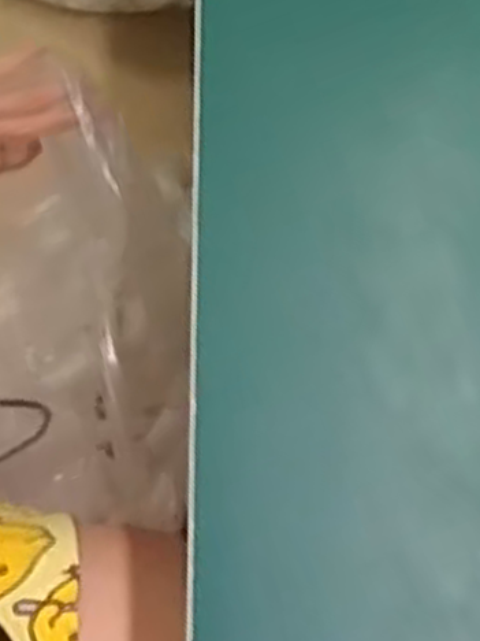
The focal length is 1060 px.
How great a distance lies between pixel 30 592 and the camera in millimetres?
481

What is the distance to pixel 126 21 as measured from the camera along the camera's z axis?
113.8 cm

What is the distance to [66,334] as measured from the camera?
863 mm

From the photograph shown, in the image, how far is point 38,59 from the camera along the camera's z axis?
2.103ft

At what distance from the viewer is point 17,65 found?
24.58 inches

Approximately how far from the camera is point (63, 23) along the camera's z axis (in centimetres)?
114.7

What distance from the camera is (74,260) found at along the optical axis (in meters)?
0.856

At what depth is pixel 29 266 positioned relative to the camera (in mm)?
891

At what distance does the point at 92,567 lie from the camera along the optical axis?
1.614 feet
